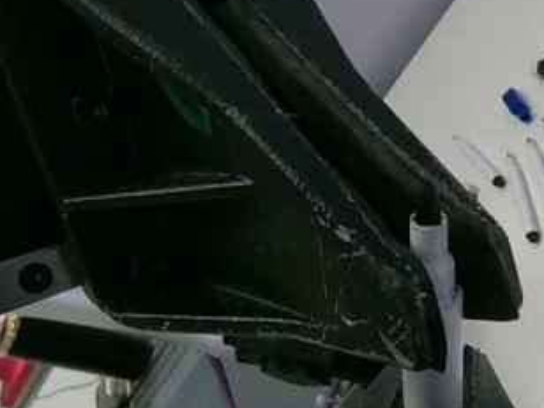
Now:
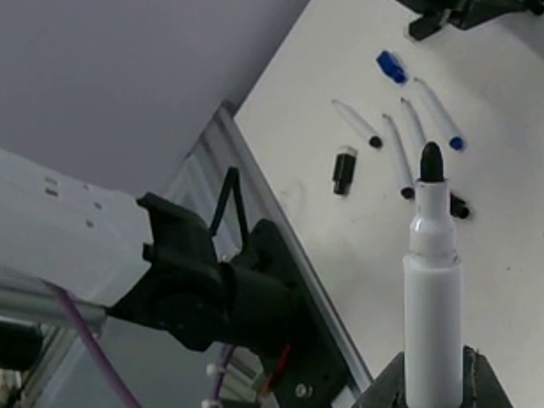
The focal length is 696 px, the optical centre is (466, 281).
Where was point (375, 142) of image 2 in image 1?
[498, 181]
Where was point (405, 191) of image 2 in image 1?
[530, 235]
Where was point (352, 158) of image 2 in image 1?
[473, 196]
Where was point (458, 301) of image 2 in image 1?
moved
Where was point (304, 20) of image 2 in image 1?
[425, 53]
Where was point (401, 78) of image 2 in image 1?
[528, 117]
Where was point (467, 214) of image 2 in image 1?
out of view
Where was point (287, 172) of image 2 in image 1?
hidden
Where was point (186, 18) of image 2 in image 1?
hidden
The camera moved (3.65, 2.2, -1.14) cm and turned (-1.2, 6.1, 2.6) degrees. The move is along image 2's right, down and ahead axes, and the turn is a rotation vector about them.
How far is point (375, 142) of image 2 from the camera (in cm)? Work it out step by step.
Match in image 1: (498, 181)
Lens distortion: small
With the camera's turn undone = (498, 181) rotated by (1.2, -6.1, -2.6) degrees = (419, 166)
Disparity in x = 419 - 375 = 44 px
Pixels from centre = 419 - 466 = -47 px
Depth = (focal length * move right - pixels from centre * move ahead) / disparity = (696 * 3.65 - (-47) * (-1.14)) / 44 = (2540.4 - 53.58) / 44 = 2486.82 / 44 = 56.5 cm
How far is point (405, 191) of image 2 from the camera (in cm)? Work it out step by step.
Match in image 1: (530, 235)
Lens distortion: small
With the camera's turn undone = (530, 235) rotated by (1.2, -6.1, -2.6) degrees = (453, 219)
Disparity in x = 453 - 405 = 48 px
Pixels from centre = 453 - 466 = -13 px
Depth = (focal length * move right - pixels from centre * move ahead) / disparity = (696 * 3.65 - (-13) * (-1.14)) / 48 = (2540.4 - 14.82) / 48 = 2525.58 / 48 = 52.6 cm
